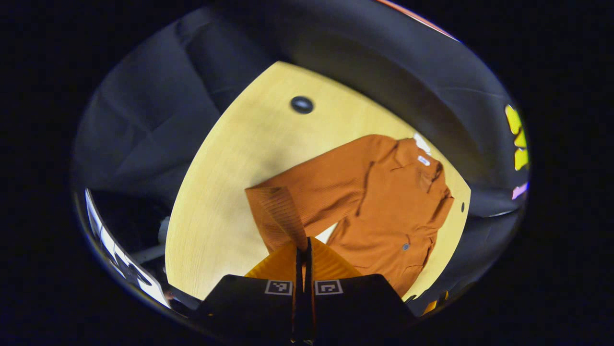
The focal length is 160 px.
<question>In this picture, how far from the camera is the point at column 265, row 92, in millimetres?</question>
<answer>Around 298 mm.</answer>
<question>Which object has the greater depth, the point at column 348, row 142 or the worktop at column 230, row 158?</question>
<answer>Probably the point at column 348, row 142.</answer>
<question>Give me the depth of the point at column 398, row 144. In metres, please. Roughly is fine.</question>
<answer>I'd estimate 0.32 m.</answer>
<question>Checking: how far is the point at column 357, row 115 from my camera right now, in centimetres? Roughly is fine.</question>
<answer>33 cm from the camera.</answer>
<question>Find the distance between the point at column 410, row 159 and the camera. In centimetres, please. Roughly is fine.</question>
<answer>Roughly 31 cm.</answer>
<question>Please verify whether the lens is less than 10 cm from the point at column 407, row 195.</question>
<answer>no</answer>
